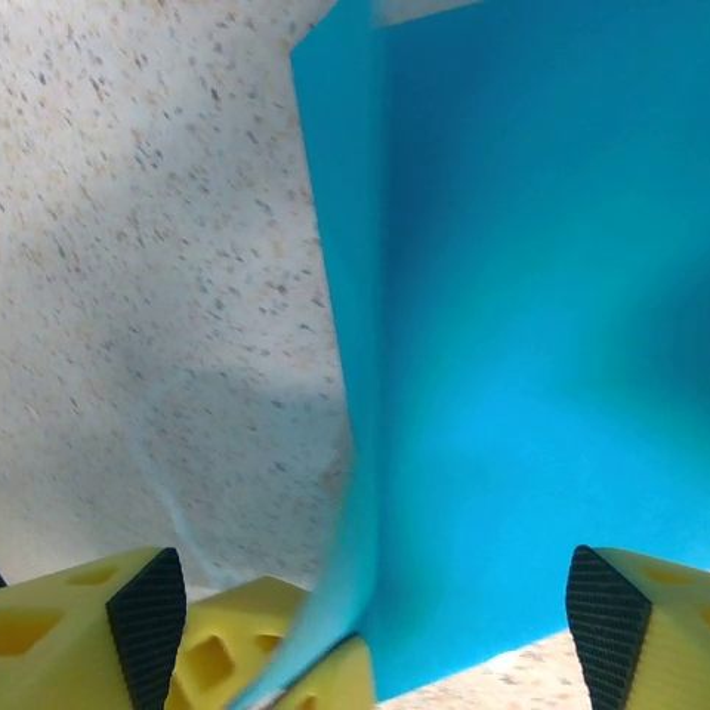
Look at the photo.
Forward distance along the gripper's axis, fingertips to the paper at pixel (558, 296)? Round it.
approximately 4 cm
In the left-right direction, how far is the paper from the fingers? Round it.
4 cm to the right
Compute the up-down displacement of the paper from the gripper's pointing axis in the gripper's own frame. Round it.
3 cm up
